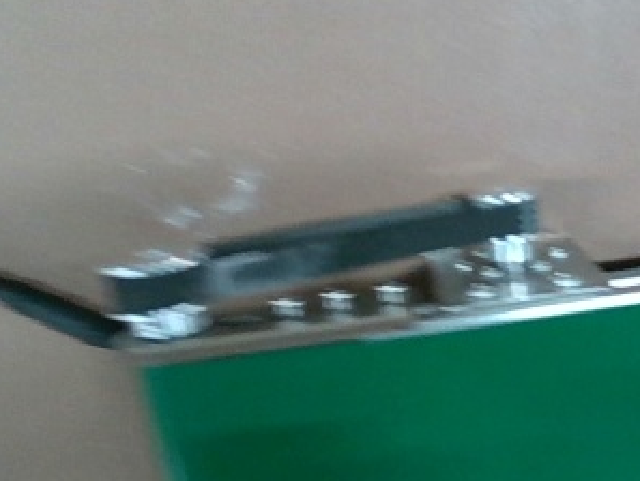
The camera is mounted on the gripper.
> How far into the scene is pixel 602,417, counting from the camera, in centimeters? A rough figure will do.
22
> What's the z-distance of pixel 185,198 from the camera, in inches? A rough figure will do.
12
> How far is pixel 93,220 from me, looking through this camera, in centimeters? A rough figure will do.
30
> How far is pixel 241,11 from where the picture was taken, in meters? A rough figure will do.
0.28
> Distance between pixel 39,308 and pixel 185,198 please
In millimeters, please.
63
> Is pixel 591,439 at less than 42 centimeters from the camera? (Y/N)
Y.
